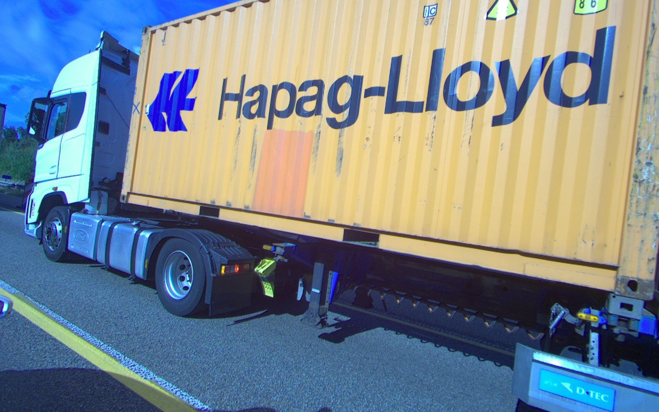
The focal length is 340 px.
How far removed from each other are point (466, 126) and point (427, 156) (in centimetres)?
37

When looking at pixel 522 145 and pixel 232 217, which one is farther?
pixel 232 217

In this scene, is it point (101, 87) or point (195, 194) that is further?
point (101, 87)

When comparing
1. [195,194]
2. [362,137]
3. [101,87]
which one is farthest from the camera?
[101,87]

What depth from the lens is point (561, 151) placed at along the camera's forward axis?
7.59 feet

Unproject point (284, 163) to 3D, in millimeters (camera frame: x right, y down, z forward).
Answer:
(-492, -525, 3576)

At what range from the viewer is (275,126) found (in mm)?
3658

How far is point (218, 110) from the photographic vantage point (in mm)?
4138

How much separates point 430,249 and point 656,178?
145 centimetres

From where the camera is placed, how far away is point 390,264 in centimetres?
393

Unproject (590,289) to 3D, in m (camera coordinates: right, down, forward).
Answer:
(1.72, 0.47, 2.25)

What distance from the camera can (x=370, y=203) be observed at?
301 cm

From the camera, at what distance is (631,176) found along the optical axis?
2142mm

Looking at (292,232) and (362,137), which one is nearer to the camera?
(362,137)

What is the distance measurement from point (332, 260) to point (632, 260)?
2441 millimetres

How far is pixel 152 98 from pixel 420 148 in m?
4.03

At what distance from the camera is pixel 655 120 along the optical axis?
6.86 feet

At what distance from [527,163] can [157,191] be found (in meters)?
4.42

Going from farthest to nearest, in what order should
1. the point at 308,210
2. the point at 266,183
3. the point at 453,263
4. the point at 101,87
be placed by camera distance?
the point at 101,87
the point at 266,183
the point at 308,210
the point at 453,263

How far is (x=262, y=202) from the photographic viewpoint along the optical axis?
145 inches

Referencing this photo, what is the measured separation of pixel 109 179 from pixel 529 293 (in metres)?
6.62

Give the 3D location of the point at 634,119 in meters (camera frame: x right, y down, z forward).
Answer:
(1.93, -0.59, 2.16)

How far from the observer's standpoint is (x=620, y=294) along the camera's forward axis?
2.13 m
